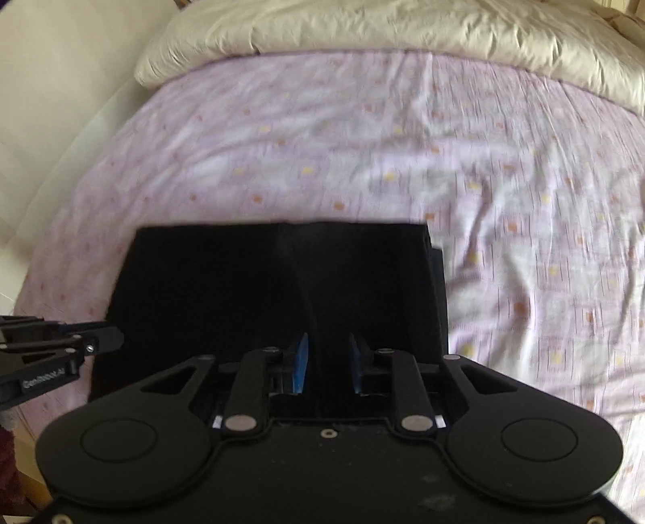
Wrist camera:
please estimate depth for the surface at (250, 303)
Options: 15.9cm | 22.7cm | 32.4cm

22.7cm

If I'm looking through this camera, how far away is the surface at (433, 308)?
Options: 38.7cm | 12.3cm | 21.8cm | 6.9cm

21.8cm

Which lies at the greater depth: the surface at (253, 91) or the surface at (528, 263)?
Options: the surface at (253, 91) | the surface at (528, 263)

the surface at (253, 91)

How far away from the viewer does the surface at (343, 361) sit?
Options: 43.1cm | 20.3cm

20.3cm

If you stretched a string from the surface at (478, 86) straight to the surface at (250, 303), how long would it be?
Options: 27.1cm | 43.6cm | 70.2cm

43.6cm

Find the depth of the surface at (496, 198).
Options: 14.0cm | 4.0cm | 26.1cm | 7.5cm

26.1cm

